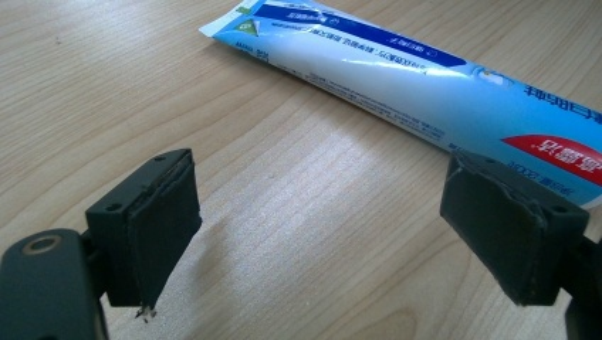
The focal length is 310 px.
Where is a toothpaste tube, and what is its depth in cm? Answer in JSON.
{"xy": [452, 101], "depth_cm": 12.1}
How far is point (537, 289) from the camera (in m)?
0.07
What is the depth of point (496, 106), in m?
0.12
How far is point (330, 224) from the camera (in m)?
0.13
